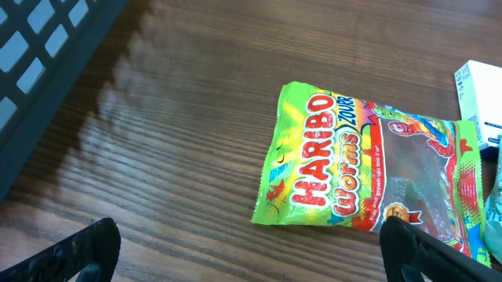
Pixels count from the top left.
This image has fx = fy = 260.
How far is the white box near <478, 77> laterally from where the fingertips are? Roughly 0.232 metres to the right.
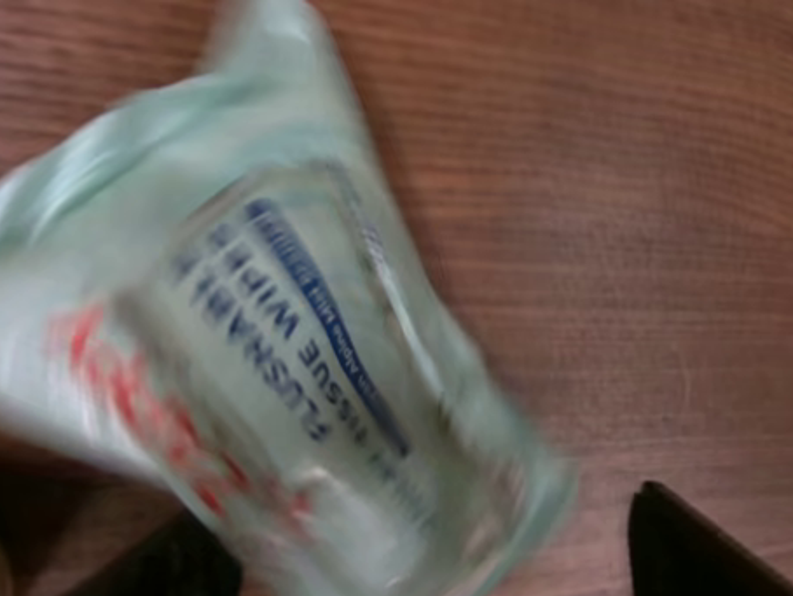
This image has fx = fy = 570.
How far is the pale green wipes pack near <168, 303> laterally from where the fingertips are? Roughly 0.053 metres to the left.
